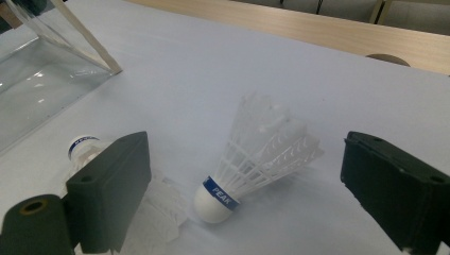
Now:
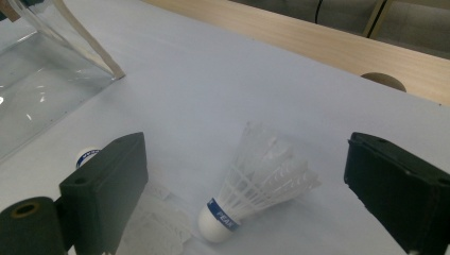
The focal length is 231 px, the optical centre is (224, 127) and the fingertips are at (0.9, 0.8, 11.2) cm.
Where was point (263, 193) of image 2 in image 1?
[261, 165]
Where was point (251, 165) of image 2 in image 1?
[246, 134]
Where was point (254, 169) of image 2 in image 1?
[250, 137]
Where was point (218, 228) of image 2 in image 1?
[215, 207]
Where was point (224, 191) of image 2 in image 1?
[220, 167]
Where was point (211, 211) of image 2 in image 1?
[207, 189]
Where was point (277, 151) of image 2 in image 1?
[273, 117]
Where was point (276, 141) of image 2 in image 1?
[272, 106]
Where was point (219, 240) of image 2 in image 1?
[217, 221]
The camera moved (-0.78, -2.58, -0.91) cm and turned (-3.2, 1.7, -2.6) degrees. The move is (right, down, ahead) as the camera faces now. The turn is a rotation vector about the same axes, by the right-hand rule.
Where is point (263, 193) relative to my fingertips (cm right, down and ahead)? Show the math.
In image 1: (261, 165)
Lens distortion: small
With the camera's turn undone = (261, 165) rotated by (3.2, -1.7, 2.6) degrees = (252, 153)
Disparity in y = 153 - 193 = -40 px
Pixels from centre = 153 - 127 = 26 px
Depth = (focal length · move down - pixels from centre · move ahead) / disparity = (231 · (-2.58) - 26 · (-0.91)) / (-40) = (-595.98 - (-23.66)) / (-40) = -572.32 / (-40) = 14.3 cm
Right of the camera = (x - centre x) · depth / focal length = (263 - 224) · 14.3 / 231 = 2.4 cm
Down from the camera = (y - centre y) · depth / focal length = (193 - 127) · 14.3 / 231 = 4.1 cm
Offset = (right, down, depth) - fingertips = (2.4, 4.1, 14.3) - (0.9, 0.8, 11.2) = (1.5, 3.3, 3.1) cm
If I closed now, would that point be between the fingertips? no
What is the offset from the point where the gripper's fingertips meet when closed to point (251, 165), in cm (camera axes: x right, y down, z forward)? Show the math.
In image 1: (246, 134)
Lens distortion: small
With the camera's turn undone = (246, 134) rotated by (3.2, -1.7, 2.6) degrees = (239, 122)
Disparity in y = 122 - 165 = -43 px
Pixels from centre = 122 - 127 = -5 px
Depth = (focal length · move down - pixels from centre · move ahead) / disparity = (231 · (-2.58) - (-5) · (-0.91)) / (-43) = (-595.98 - 4.55) / (-43) = -600.53 / (-43) = 14.0 cm
Right of the camera = (x - centre x) · depth / focal length = (251 - 224) · 14.0 / 231 = 1.6 cm
Down from the camera = (y - centre y) · depth / focal length = (165 - 127) · 14.0 / 231 = 2.3 cm
Offset = (right, down, depth) - fingertips = (1.6, 2.3, 14.0) - (0.9, 0.8, 11.2) = (0.7, 1.5, 2.8) cm
If I closed now, would that point be between the fingertips? no
